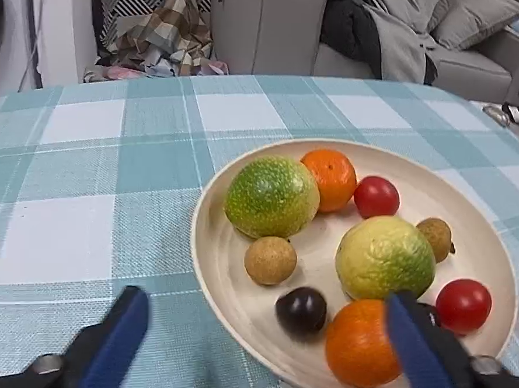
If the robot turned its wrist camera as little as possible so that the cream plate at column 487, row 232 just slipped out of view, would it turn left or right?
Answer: Left
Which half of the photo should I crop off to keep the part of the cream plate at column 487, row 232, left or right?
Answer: Left
